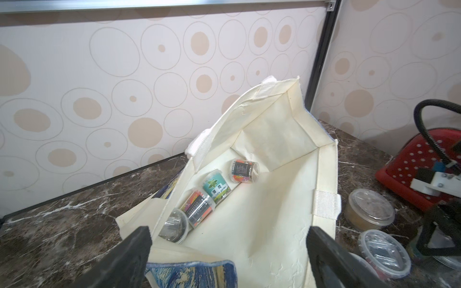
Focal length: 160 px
- estimated width of the dark jar at pixel (244,171) (centimetres): 7.7
- line length the green jar at pixel (217,186) to the orange-and-black jar at pixel (198,208) (centimetres): 6.6
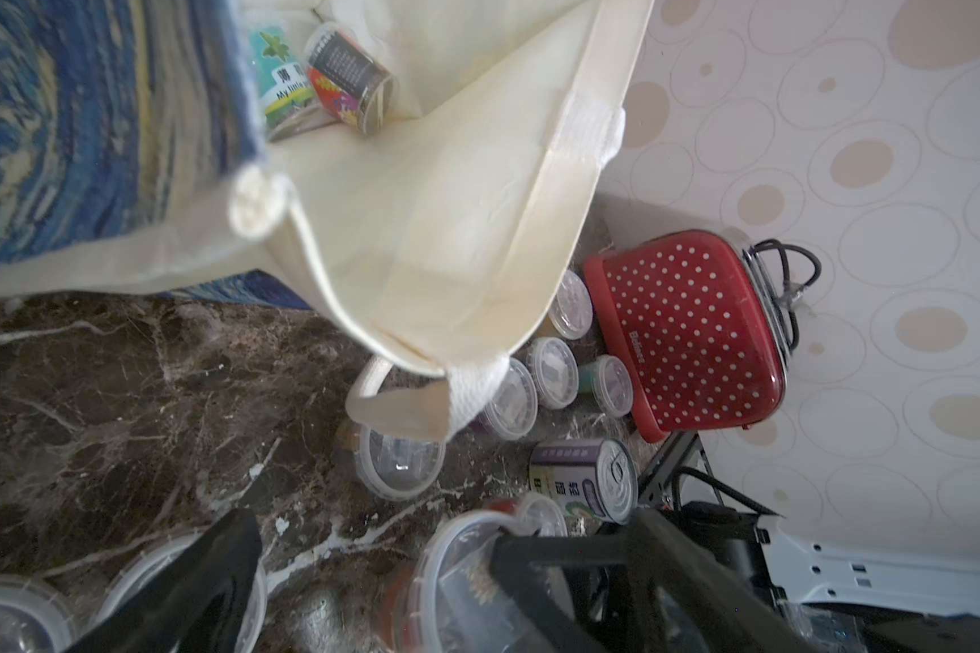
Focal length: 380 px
- line length the purple-labelled jar at pixel (584,478) to the teal seed jar at pixel (279,73) (centimetres): 41.6
